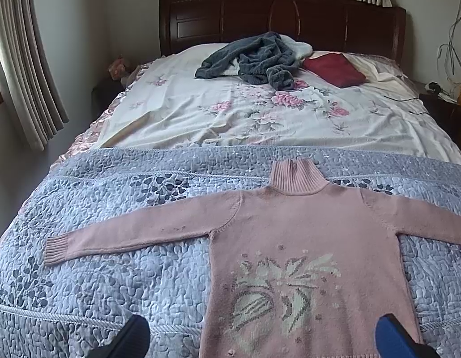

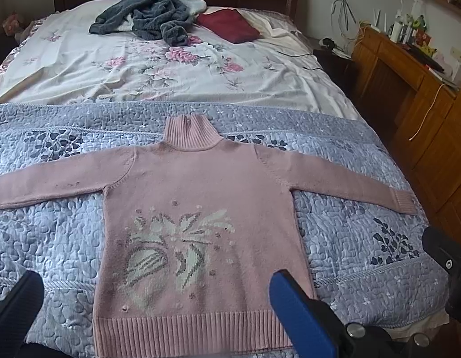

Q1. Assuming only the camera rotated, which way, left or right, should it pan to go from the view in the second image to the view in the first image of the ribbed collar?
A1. left

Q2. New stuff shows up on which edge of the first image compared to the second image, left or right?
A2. left

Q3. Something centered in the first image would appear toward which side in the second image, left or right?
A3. left

